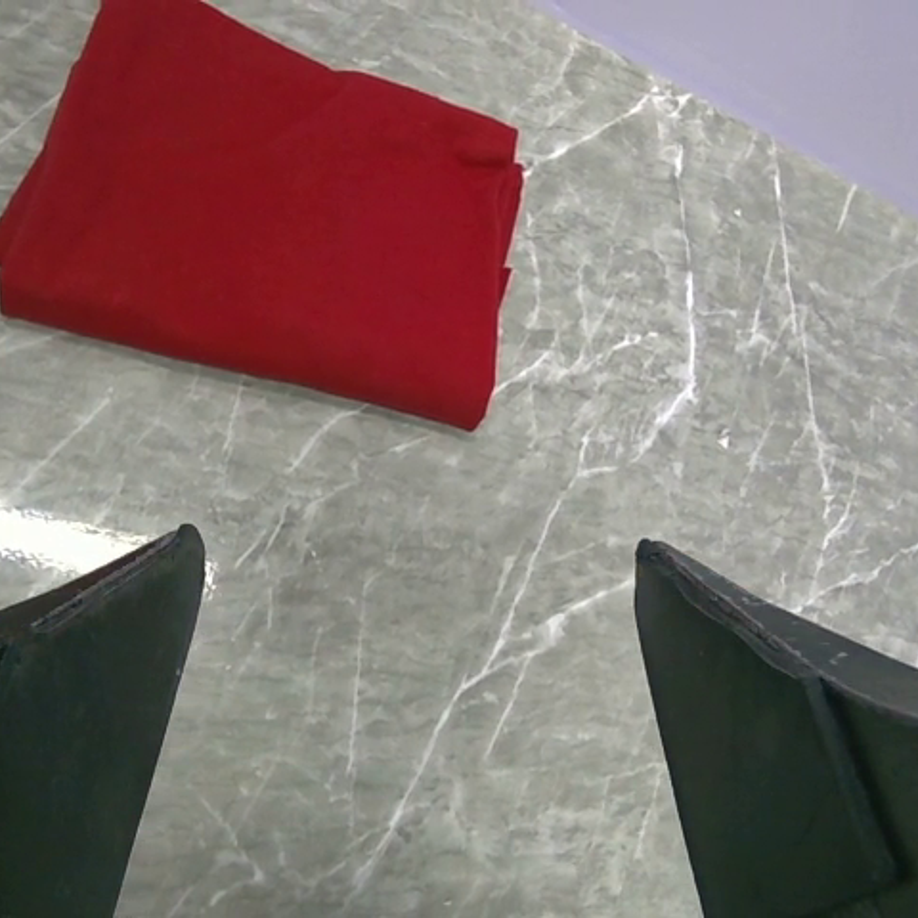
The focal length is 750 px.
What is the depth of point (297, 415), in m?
0.397
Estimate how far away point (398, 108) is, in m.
0.443
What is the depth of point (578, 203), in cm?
51.4
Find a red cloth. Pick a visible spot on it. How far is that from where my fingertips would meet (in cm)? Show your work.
Where the fingertips would meet: pixel (416, 553), depth: about 14.9 cm
Red cloth: pixel (243, 205), depth: about 38.8 cm
Ahead = object depth - fingertip depth = 38.8 - 14.9 = 23.9 cm
Right of the fingertips: about -10.0 cm
Down from the fingertips: about -15.2 cm
Straight-line distance = sqrt(ahead^2 + right^2 + down^2) = sqrt(23.9^2 + (-10.0)^2 + (-15.2)^2) = 30.0 cm
